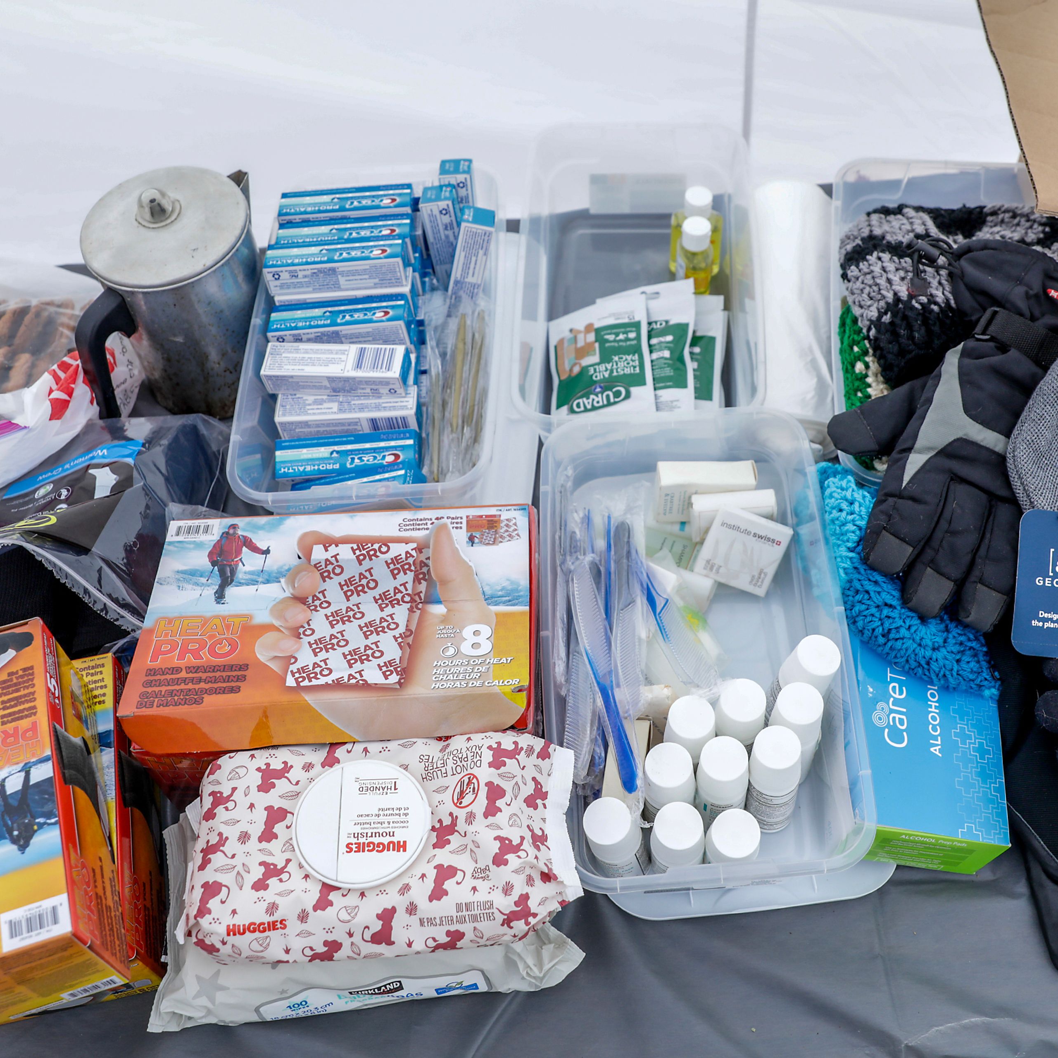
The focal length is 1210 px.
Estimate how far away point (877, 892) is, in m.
0.666
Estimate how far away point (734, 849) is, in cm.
61.2
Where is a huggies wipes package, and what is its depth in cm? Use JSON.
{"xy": [369, 878], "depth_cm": 56.6}
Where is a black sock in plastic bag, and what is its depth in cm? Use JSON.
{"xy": [76, 533], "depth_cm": 68.4}
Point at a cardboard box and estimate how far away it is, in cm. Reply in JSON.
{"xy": [341, 643], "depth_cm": 63.0}
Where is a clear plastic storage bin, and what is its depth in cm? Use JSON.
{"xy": [749, 651], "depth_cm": 73.6}
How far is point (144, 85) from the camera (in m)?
1.108
